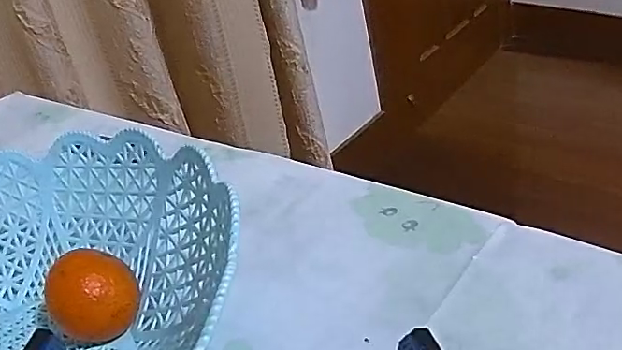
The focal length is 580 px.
With the camera turning leftward, would whatever is at the centre of the current view leave the shot earlier or later than the orange fruit at pixel (x=90, y=286)? earlier
If a pan meant to centre the orange fruit at pixel (x=90, y=286) went the right way but far too far, which edge of the view would the orange fruit at pixel (x=90, y=286) drift toward, left or right? right
